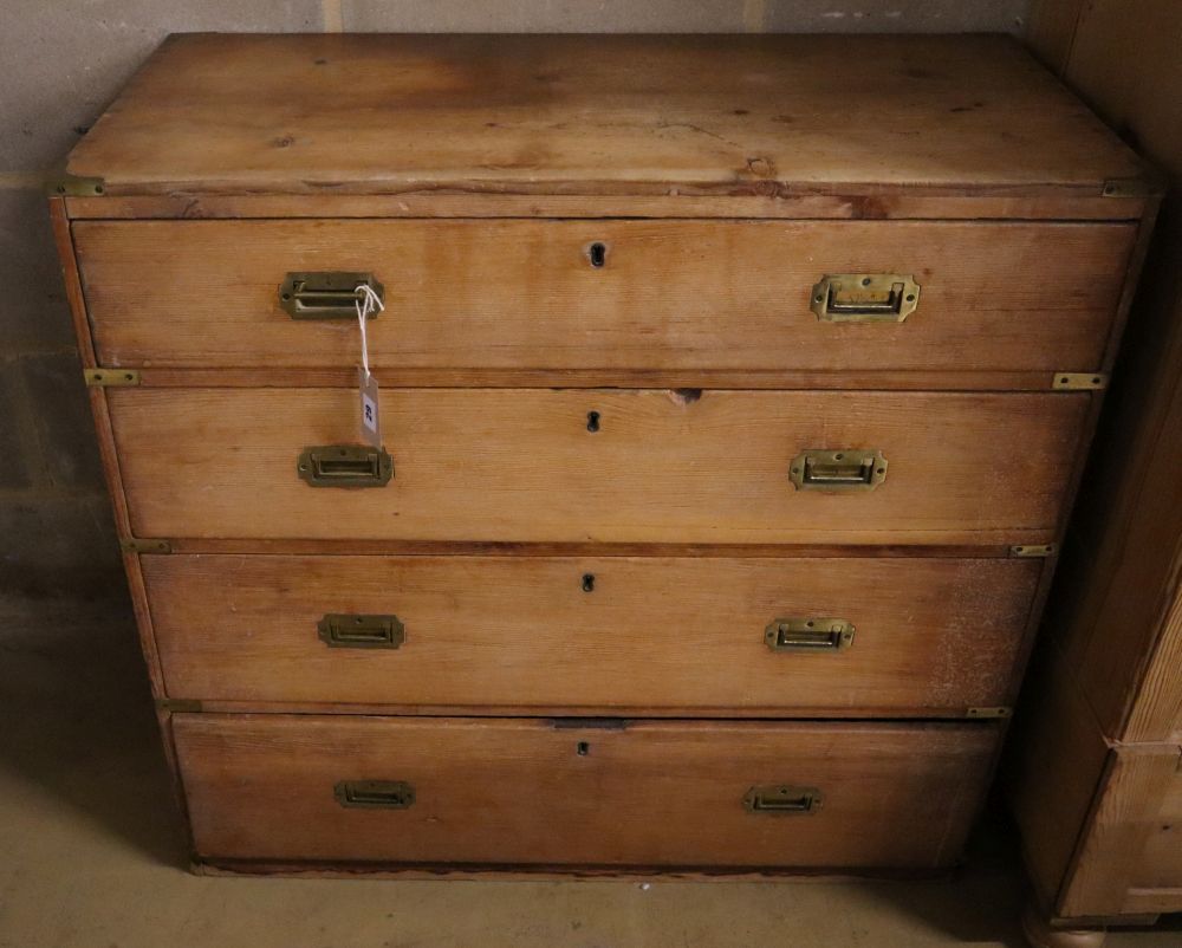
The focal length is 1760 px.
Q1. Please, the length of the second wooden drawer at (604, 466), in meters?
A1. 0.883 meters end to end.

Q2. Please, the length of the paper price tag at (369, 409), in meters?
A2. 0.071 meters end to end.

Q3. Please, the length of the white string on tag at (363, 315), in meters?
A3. 0.083 meters end to end.

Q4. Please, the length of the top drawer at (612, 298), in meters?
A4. 0.901 meters end to end.

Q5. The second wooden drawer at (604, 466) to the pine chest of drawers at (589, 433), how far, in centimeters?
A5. They're about 3.8 centimeters apart.

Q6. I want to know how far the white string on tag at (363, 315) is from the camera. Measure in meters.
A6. It's 1.536 meters away.

